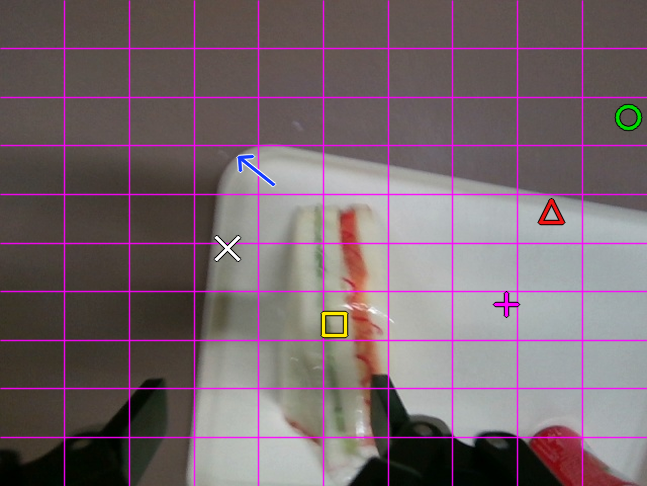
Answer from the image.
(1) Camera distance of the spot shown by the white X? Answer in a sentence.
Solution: The depth is 25.6cm.
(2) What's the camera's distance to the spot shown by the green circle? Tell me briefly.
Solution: 27.7cm.
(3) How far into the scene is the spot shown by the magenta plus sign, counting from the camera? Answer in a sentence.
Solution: It's 29.3cm away.
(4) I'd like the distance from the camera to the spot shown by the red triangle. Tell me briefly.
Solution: 28.3cm, roughly.
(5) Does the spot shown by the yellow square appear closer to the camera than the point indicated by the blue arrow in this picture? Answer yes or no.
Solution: yes
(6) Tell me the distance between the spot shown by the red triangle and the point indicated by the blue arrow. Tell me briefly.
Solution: 22.4cm
